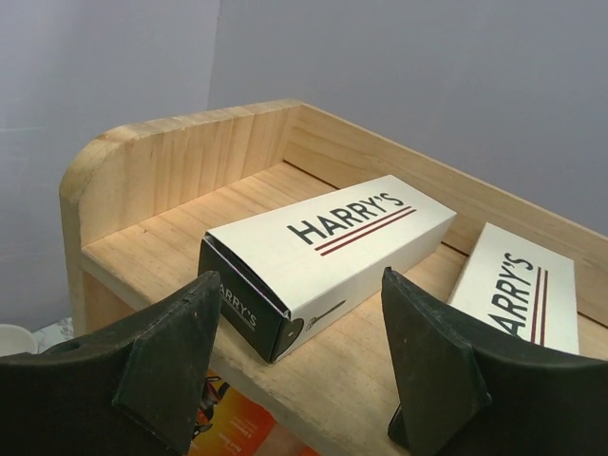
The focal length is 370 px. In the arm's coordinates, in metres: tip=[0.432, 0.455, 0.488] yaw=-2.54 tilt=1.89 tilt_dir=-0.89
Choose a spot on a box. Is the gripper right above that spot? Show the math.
Box: at (298, 263)
Spot straight below the gripper: (298, 286)
Offset right in the image: about -0.001 m
Offset up in the image: about 0.014 m
Image right, in the arm's axes = (cos(yaw), sin(yaw)) = (cos(-2.54), sin(-2.54)) = (-0.824, -0.566)
Image up, in the arm's axes = (-sin(yaw), cos(yaw)) = (0.566, -0.824)
Move = offset right * image right + offset up * image up = -0.001 * (-0.824, -0.566) + 0.014 * (0.566, -0.824) = (0.009, -0.011) m
Goal = tip + move = (0.432, 0.455) + (0.009, -0.011) = (0.441, 0.444) m
Length of the move = sqrt(0.009^2 + (-0.011)^2) = 0.014 m
Lined up (within 0.02 m)? 0.014 < 0.02, so yes
